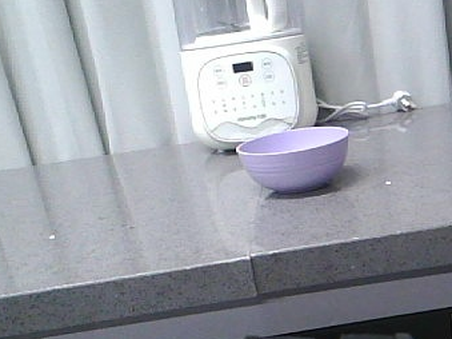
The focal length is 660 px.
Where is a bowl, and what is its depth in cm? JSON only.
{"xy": [294, 158], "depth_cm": 71.4}
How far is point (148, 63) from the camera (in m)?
1.179
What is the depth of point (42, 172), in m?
1.122
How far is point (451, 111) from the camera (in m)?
1.115
